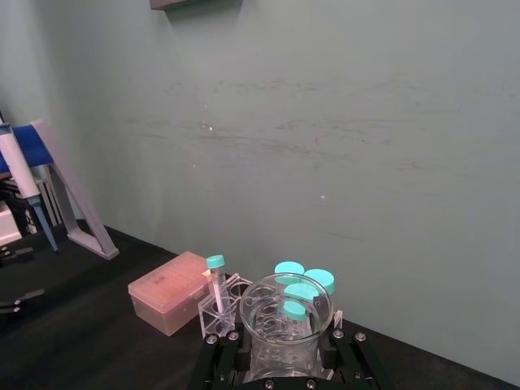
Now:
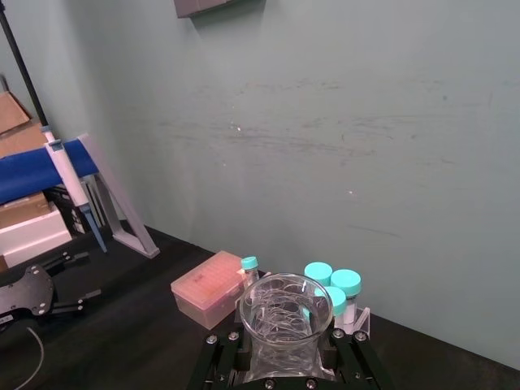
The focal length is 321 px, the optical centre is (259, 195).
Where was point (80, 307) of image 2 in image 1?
[16, 309]
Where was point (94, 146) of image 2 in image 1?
[50, 133]
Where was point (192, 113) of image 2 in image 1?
[163, 110]
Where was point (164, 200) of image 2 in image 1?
[128, 202]
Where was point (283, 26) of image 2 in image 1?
[261, 24]
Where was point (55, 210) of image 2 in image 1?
[6, 209]
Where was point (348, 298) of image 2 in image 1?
hidden
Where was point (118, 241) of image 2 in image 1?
[73, 241]
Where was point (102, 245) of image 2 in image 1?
[53, 243]
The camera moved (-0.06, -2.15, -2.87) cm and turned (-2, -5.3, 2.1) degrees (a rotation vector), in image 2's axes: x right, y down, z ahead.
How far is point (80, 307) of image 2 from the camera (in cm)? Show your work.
Same point in image 1: (16, 309)
Lens distortion: small
Without the rotation = (16, 309) rotated by (2, 5.3, -2.1) degrees = (66, 298)
Disparity in x = 66 − 80 = -14 px
Pixels from centre = 66 − 259 = -193 px
Depth = (focal length × move right − pixels from centre × move ahead) / disparity = (321 × (-0.06) − (-193) × (-2.87)) / (-14) = (-19.26 − 553.91) / (-14) = -573.17 / (-14) = 40.9 cm
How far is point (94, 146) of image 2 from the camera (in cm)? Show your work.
Same point in image 1: (50, 133)
Lens distortion: small
Without the rotation = (50, 133) rotated by (2, 5.3, -2.1) degrees = (87, 132)
Disparity in y = 132 − 146 = -14 px
Pixels from centre = 132 − 195 = -63 px
Depth = (focal length × move down − pixels from centre × move ahead) / disparity = (321 × (-2.15) − (-63) × (-2.87)) / (-14) = (-690.15 − 180.81) / (-14) = -870.96 / (-14) = 62.2 cm
